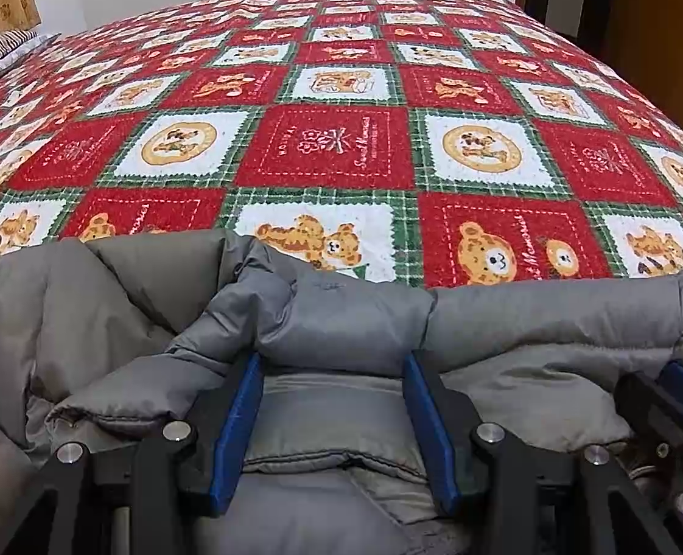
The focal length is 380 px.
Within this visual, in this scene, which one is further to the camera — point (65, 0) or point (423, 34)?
point (65, 0)

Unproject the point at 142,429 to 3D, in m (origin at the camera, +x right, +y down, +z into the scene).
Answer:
(-0.054, 0.042, 0.086)

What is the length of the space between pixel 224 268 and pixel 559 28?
3.973m

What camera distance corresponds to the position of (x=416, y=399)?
0.324ft

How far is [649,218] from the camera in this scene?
0.165 meters

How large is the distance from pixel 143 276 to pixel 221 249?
3.2 cm

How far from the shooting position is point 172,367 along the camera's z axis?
0.105 m

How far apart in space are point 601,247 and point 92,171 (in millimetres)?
296

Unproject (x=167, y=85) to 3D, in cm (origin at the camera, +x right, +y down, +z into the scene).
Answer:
(-15.9, -17.5, 28.6)

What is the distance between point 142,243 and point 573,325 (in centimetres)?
16.2

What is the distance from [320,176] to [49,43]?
4.571ft

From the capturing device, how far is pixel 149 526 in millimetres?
47

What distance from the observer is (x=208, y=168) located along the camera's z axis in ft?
0.631

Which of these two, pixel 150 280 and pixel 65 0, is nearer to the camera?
pixel 150 280

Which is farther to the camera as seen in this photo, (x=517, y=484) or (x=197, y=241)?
(x=197, y=241)

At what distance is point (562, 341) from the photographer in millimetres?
118

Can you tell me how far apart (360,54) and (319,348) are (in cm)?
31.0

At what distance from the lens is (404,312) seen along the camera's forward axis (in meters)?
0.124

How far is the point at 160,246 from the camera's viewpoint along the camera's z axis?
12.6cm

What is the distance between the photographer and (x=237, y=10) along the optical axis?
570 millimetres

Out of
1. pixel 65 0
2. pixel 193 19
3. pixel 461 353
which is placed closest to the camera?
pixel 461 353

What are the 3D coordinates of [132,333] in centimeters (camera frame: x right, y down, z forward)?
(-7.3, 2.0, 11.6)

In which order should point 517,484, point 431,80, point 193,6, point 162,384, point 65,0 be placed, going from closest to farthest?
point 517,484
point 162,384
point 431,80
point 193,6
point 65,0
